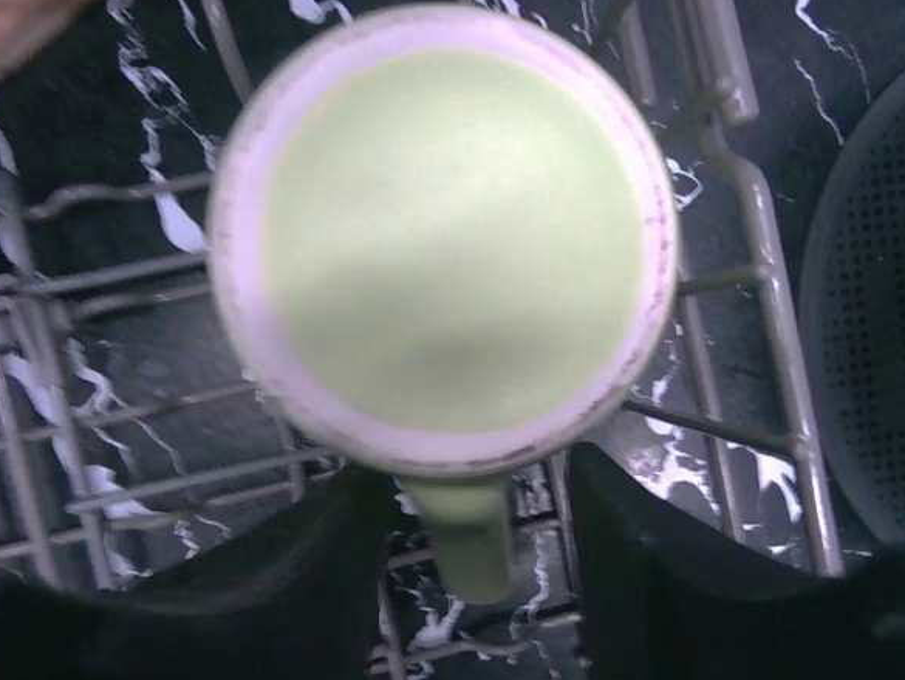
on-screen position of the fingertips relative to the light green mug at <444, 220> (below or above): below
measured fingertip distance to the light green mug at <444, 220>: 0.073 meters
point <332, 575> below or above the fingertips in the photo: below
